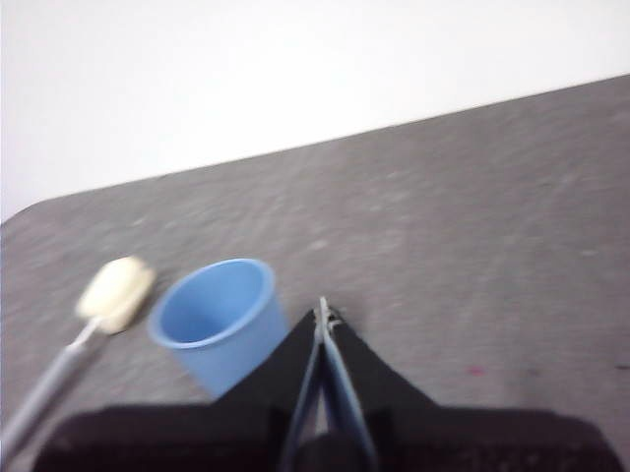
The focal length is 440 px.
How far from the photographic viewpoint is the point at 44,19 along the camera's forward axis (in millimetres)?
736

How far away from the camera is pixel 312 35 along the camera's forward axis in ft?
2.211

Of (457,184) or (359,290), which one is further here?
(457,184)

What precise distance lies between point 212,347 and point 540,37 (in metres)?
0.615

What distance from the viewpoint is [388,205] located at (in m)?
0.532

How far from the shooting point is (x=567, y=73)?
0.638 metres

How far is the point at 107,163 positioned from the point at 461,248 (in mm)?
745

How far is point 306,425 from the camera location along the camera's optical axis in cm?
10.0

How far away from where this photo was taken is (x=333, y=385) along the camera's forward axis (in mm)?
107

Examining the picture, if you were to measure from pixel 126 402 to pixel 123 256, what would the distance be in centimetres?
29.5

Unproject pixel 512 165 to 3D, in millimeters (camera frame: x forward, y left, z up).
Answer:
(520, -221, 81)

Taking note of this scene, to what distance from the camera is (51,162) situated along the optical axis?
91.3 cm

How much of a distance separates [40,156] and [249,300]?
2.646 ft

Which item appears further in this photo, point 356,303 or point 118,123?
point 118,123

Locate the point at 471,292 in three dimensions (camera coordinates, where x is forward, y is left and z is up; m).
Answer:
(0.373, -0.124, -0.049)

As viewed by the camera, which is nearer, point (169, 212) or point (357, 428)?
point (357, 428)

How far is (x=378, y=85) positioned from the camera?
698 mm
